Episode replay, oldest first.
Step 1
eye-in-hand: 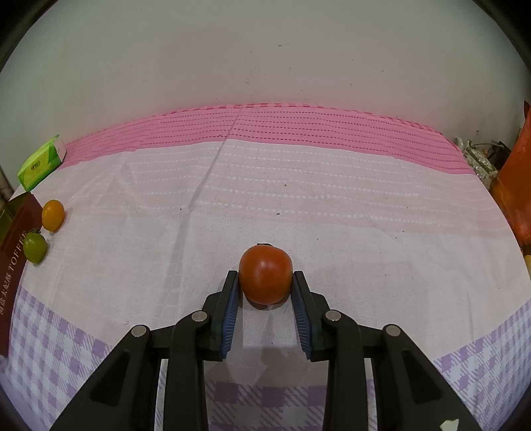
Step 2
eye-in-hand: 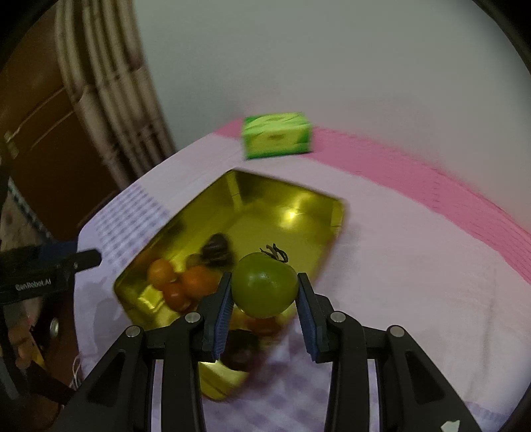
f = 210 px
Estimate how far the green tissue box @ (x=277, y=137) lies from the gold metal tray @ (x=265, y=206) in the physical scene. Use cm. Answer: 15.3 centimetres
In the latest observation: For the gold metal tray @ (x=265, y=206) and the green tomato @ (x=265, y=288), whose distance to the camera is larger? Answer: the gold metal tray
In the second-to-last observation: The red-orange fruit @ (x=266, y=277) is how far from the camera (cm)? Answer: 10.3 centimetres
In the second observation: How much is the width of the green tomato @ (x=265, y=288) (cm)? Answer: 3.6 centimetres
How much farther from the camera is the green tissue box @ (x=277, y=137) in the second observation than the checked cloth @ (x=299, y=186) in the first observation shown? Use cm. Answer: 17.0 centimetres
